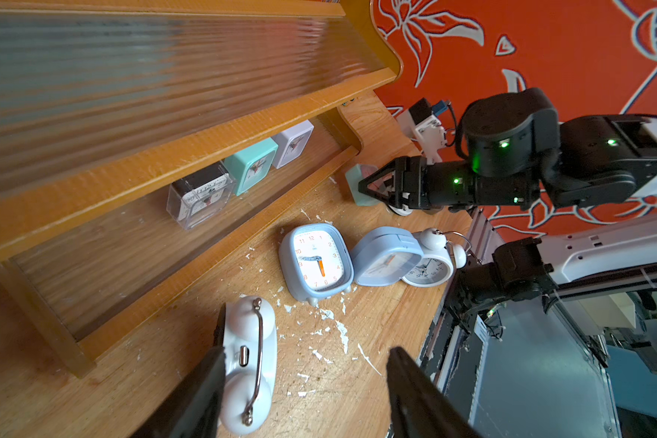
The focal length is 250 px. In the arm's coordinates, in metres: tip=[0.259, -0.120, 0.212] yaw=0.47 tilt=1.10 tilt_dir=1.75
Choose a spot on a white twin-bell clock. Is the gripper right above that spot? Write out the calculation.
White twin-bell clock: at (247, 364)
Spot straight below the gripper: (204, 373)
Gap right in the picture ~ 0.014 m
Gap up in the picture ~ 0.003 m
Picture right, in the arm's axes = (cos(yaw), sin(yaw)) = (cos(0.47), sin(0.47)) = (0.892, 0.453)
Picture up, in the arm's axes = (-sin(yaw), cos(yaw)) = (-0.453, 0.892)
Move = gap right * picture right + gap up * picture up = 0.014 * (0.892, 0.453) + 0.003 * (-0.453, 0.892) = (0.011, 0.009) m
Goal = tip + move = (0.259, -0.120) + (0.011, 0.009) = (0.270, -0.111) m
Distance to move = sqrt(0.011**2 + 0.009**2) = 0.014 m
Lined up (within 0.02 m)? 0.014 < 0.02, so yes
